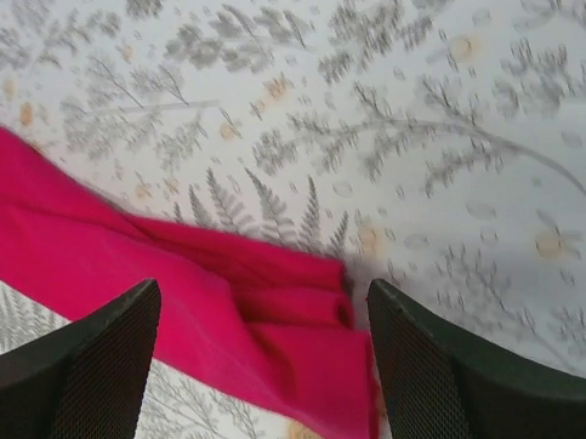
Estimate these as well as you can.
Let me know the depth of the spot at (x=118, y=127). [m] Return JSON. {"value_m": 0.335}
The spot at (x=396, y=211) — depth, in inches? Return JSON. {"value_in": 9.0}
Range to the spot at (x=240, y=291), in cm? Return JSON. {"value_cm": 26.2}
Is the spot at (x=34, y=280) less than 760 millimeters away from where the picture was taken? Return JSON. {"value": true}
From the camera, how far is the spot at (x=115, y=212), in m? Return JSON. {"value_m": 0.332}
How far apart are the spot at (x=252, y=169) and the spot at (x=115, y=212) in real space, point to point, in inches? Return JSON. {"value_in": 4.8}
